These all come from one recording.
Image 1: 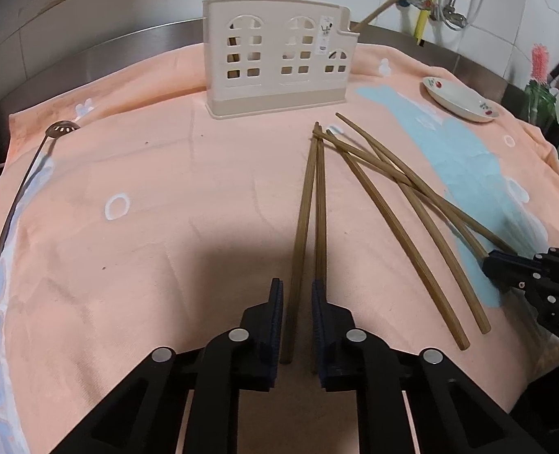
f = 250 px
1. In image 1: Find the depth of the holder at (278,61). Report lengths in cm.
23.4 centimetres
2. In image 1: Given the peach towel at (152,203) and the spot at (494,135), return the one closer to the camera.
The peach towel at (152,203)
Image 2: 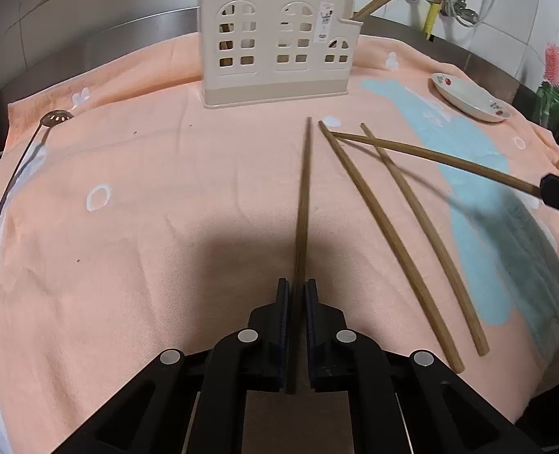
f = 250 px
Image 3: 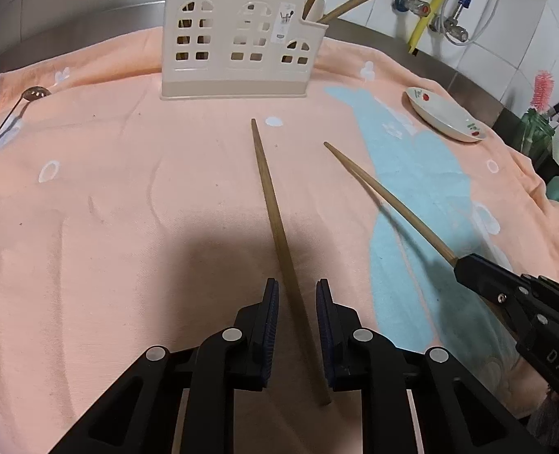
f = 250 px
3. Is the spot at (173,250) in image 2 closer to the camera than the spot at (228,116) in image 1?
Yes
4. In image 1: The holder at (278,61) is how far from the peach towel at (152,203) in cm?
19.8 centimetres
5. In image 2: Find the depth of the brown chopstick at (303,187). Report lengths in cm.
17.7 centimetres
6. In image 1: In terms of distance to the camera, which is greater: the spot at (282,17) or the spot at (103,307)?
The spot at (282,17)
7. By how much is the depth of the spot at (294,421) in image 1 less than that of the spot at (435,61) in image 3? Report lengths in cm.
30.7 centimetres
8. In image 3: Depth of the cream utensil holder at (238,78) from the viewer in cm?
25.0 centimetres
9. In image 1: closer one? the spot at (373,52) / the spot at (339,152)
The spot at (339,152)
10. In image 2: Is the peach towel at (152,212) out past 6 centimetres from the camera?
Yes
